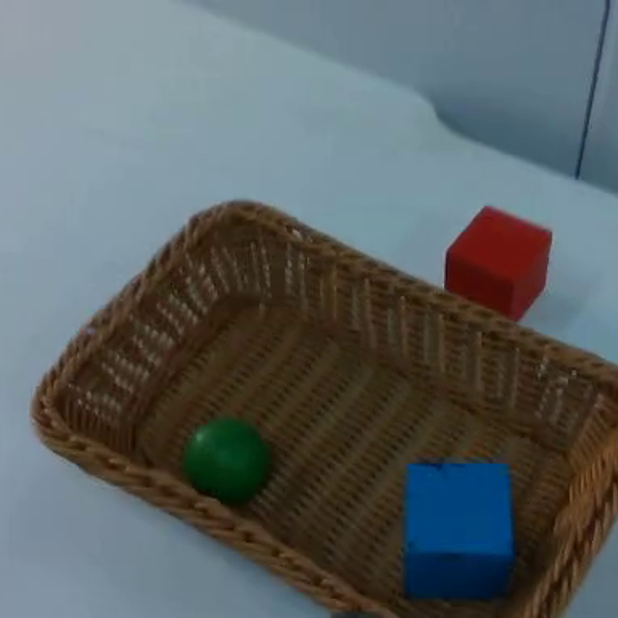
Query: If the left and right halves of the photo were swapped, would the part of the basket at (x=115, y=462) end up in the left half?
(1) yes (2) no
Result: (2)
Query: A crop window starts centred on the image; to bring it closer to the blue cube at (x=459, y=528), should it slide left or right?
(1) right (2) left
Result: (1)
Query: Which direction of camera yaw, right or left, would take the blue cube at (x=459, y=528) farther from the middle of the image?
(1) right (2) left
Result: (2)
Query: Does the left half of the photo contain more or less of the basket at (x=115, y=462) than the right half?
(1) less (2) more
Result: (2)
